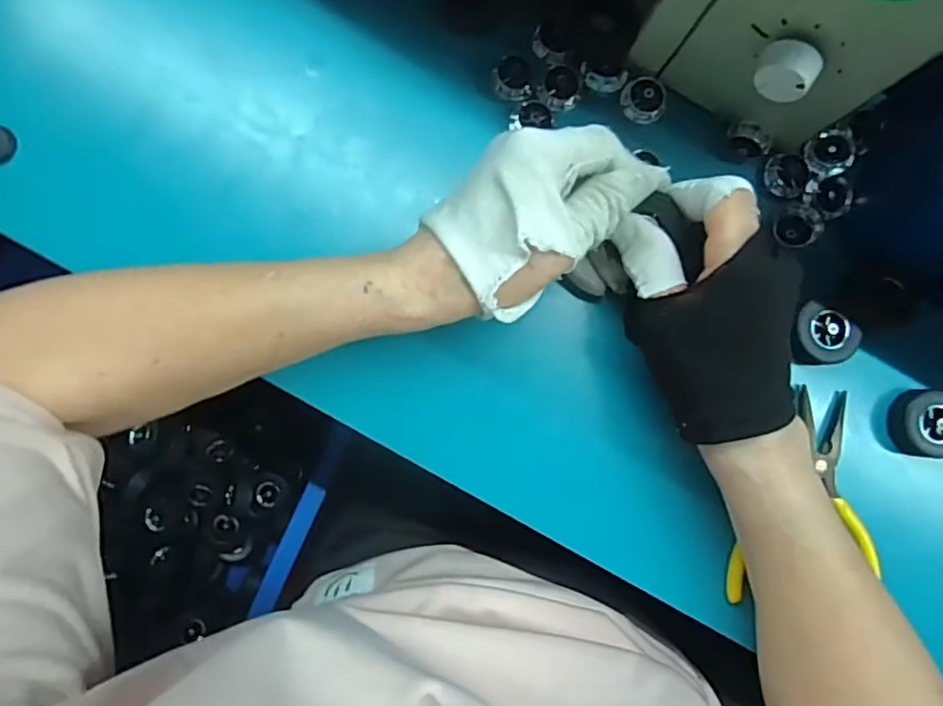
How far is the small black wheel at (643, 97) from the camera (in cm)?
33.4
